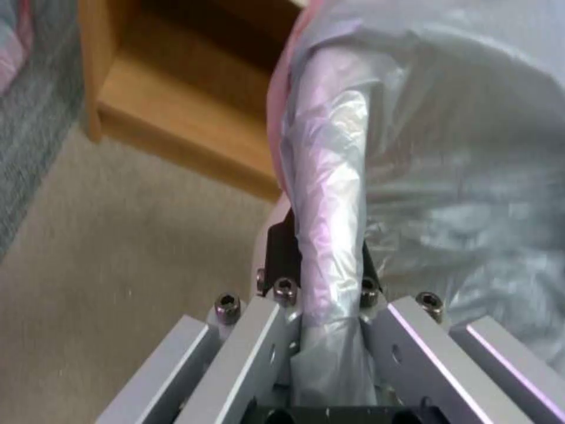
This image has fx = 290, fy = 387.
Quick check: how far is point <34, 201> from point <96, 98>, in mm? About 127 mm apart.
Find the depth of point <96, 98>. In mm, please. Point <96, 98> sits about 388 mm away.
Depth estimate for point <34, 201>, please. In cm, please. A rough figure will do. Maybe 37 cm.
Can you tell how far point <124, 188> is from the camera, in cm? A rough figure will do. The camera is 43 cm from point <124, 188>.
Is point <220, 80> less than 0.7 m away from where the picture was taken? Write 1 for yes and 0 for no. 1
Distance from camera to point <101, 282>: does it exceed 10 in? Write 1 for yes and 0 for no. 1
